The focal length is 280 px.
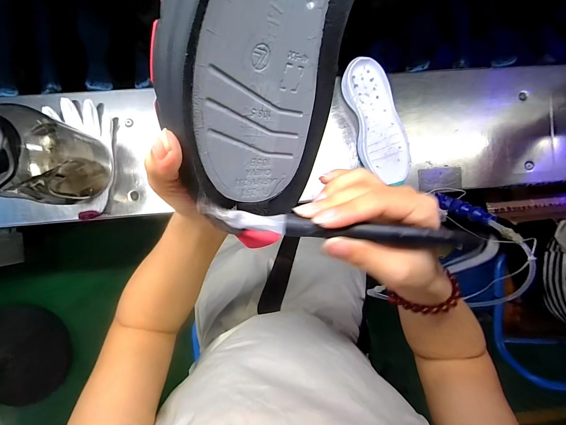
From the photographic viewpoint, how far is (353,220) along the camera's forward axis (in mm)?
167

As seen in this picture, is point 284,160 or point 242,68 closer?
point 242,68

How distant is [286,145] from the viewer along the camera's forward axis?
8.30 inches

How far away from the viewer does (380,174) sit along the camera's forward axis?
0.52 m

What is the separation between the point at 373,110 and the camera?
519 mm

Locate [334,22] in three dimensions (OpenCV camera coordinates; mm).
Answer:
(31, -116, 171)

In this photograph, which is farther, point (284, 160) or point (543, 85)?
point (543, 85)

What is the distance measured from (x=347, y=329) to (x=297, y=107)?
0.33 meters

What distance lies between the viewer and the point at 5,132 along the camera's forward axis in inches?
12.84

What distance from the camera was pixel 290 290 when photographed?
0.42m

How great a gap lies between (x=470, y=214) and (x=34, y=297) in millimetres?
1572

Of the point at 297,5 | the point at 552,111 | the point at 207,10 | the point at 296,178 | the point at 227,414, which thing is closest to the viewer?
the point at 207,10

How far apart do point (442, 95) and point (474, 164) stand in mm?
147

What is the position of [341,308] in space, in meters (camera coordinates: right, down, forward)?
(0.088, 0.145, 0.419)

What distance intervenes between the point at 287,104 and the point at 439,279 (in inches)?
6.92

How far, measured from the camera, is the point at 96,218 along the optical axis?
1.681 ft

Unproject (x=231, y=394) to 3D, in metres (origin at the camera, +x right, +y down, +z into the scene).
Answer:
(-0.037, 0.130, 0.198)

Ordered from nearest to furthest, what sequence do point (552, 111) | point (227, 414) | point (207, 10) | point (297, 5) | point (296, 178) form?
1. point (207, 10)
2. point (297, 5)
3. point (227, 414)
4. point (296, 178)
5. point (552, 111)

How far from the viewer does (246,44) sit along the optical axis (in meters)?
0.15

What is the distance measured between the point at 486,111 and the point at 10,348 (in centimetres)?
175.9

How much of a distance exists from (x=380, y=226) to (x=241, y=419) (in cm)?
15.2

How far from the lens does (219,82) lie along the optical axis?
0.15m

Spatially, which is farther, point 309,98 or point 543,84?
point 543,84
